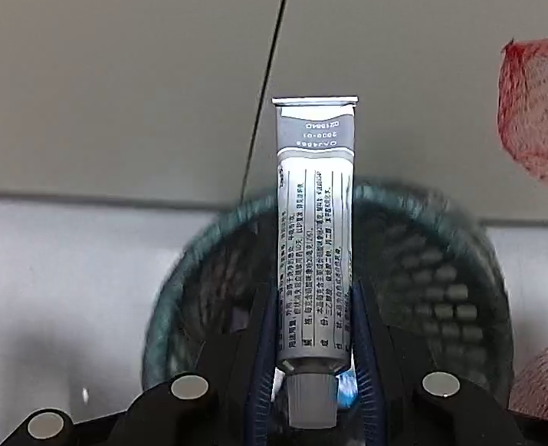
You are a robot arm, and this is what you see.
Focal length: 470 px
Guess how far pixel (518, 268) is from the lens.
about 64.3 cm
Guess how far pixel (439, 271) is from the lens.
about 38.8 cm
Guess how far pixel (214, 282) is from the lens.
about 38.6 cm
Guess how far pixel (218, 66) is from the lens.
about 26.5 cm
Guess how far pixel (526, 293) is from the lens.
about 63.2 cm
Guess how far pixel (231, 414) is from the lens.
about 7.6 cm
